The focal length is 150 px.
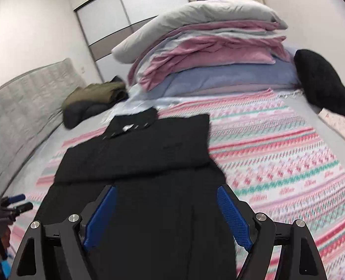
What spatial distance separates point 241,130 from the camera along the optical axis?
1.401 feet

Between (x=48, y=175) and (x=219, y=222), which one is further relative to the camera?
(x=48, y=175)

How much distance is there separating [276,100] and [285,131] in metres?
0.210

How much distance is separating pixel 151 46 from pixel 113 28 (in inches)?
64.83

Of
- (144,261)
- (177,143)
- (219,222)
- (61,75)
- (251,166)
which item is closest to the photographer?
(144,261)

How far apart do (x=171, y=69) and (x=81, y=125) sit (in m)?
0.683

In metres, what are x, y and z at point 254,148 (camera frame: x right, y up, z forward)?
(0.213, -0.022, 0.359)

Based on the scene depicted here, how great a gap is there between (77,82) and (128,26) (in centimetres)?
106.2

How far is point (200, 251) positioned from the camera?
19.3cm

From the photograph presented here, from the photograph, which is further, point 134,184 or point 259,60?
point 259,60

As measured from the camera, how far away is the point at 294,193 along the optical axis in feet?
0.753

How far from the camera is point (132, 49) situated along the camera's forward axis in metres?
0.652

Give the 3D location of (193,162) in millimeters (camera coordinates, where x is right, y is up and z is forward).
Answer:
(48, -52, 346)

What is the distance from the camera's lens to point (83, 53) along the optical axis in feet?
5.404

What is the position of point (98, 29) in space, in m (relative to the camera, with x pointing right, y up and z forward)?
(-1.070, 1.630, 1.594)

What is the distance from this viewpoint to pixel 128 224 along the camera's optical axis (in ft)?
0.841

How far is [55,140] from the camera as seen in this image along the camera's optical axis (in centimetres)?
82.0

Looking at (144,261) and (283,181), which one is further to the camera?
(283,181)

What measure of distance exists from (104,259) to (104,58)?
2.378m

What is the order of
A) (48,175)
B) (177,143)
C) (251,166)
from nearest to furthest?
(251,166), (177,143), (48,175)

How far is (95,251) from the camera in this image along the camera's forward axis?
21.0 cm

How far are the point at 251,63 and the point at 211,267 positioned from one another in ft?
2.327

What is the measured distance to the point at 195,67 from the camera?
0.648 metres
